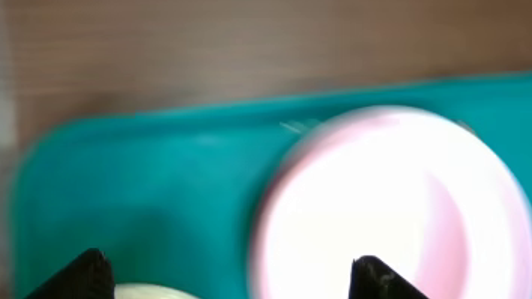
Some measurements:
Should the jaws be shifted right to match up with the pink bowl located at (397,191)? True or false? True.
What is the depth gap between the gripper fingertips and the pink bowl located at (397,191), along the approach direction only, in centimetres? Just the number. 18.6
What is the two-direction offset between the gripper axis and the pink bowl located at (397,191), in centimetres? 10.6 to the right, then 11.7 down
